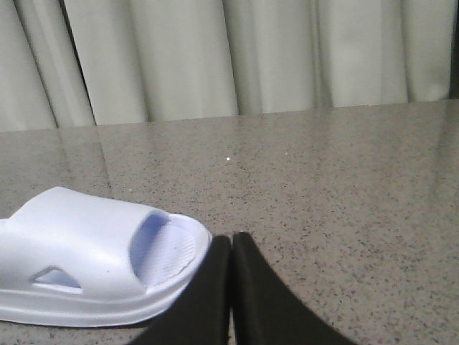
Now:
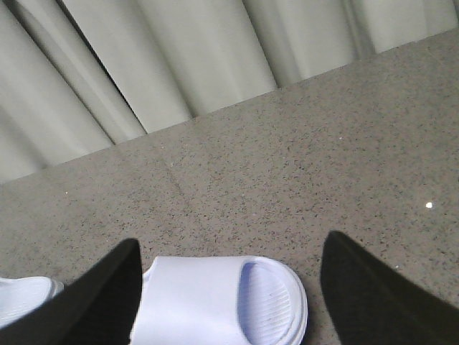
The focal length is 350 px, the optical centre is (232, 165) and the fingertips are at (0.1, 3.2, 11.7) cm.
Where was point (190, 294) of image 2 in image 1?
[81, 220]
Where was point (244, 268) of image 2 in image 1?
[152, 219]
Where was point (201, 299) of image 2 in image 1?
[92, 227]
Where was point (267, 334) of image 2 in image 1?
[158, 277]
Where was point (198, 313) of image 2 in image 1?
[83, 238]
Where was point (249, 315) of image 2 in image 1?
[144, 262]
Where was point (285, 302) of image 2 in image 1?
[188, 252]
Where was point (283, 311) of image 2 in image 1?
[183, 259]
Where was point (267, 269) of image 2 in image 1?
[180, 226]
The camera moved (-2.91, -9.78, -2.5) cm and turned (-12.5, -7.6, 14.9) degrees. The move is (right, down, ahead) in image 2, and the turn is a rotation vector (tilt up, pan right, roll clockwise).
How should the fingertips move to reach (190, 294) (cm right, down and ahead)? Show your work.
Match in image 1: (81, 220)
Lens distortion: small
Corrected for the turn = (81, 220) rotated by (12.5, 7.6, -14.9) degrees = (144, 172)
Parallax in y = 172 - 294 = -122 px
Pixels from centre = 172 - 165 = 7 px
Depth = (focal length * move down - pixels from centre * move ahead) / parallax = (350 * (-9.78) - 7 * (-2.5)) / (-122) = (-3423 - (-17.5)) / (-122) = -3405.5 / (-122) = 27.9 cm
Right of the camera = (x - centre x) * depth / focal length = (190 - 232) * 27.9 / 350 = -3.3 cm
Down from the camera = (y - centre y) * depth / focal length = (294 - 165) * 27.9 / 350 = 10.3 cm
Offset = (right, down, depth) - fingertips = (-3.3, 10.3, 27.9) - (0.1, 3.2, 11.7) = (-3.4, 7.1, 16.2) cm
Between the fingers? no
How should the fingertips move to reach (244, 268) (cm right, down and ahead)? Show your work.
Match in image 1: (152, 219)
Lens distortion: small
Corrected for the turn = (152, 219) rotated by (12.5, 7.6, -14.9) degrees = (206, 155)
Parallax in y = 155 - 268 = -113 px
Pixels from centre = 155 - 165 = -10 px
Depth = (focal length * move down - pixels from centre * move ahead) / parallax = (350 * (-9.78) - (-10) * (-2.5)) / (-113) = (-3423 - 25) / (-113) = -3448 / (-113) = 30.5 cm
Right of the camera = (x - centre x) * depth / focal length = (244 - 232) * 30.5 / 350 = 1.0 cm
Down from the camera = (y - centre y) * depth / focal length = (268 - 165) * 30.5 / 350 = 9.0 cm
Offset = (right, down, depth) - fingertips = (1.0, 9.0, 30.5) - (0.1, 3.2, 11.7) = (0.9, 5.8, 18.8) cm
Between the fingers? no
